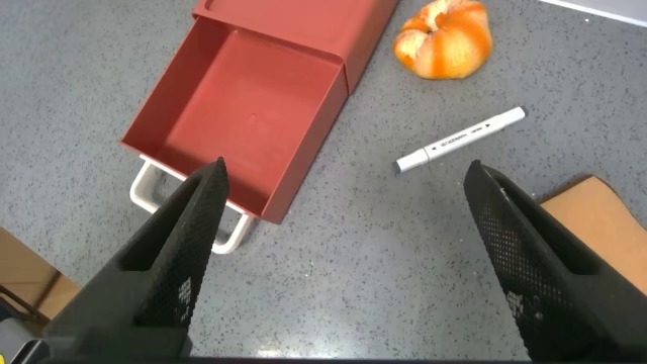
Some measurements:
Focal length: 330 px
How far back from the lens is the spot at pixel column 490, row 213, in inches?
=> I'd say 4.3 inches.
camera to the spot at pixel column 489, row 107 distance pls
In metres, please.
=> That's 0.362 metres.
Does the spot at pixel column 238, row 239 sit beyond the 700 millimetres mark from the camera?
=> No.
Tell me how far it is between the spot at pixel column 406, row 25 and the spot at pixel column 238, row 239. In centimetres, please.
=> About 31.8 centimetres apart.
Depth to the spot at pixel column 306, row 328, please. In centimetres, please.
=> 33.2 centimetres or so.
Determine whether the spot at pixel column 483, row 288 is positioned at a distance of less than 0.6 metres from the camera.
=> Yes.
